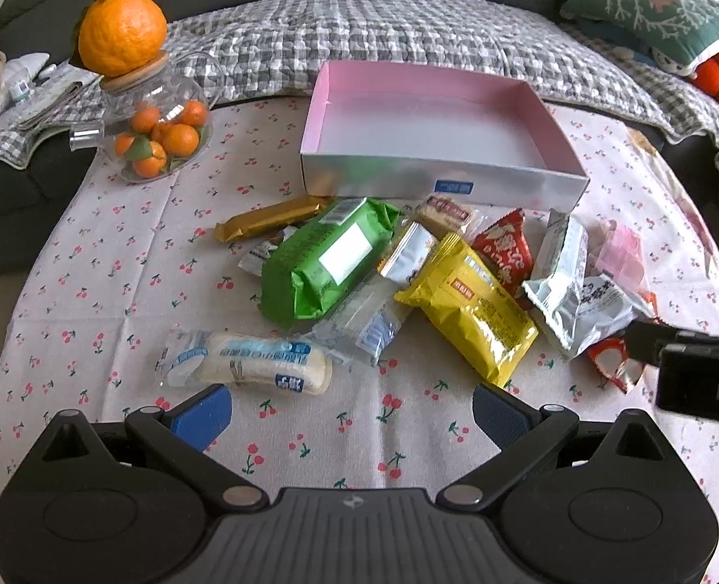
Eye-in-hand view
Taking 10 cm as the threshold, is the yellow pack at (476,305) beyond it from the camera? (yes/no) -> Yes.
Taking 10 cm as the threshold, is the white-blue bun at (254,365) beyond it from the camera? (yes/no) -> Yes.
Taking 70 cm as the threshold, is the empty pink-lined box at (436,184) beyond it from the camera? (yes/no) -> No.
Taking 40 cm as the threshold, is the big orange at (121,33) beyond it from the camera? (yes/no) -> No.
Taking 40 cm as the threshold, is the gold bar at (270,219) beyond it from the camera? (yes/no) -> No.
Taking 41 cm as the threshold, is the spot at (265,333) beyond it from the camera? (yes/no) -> No.
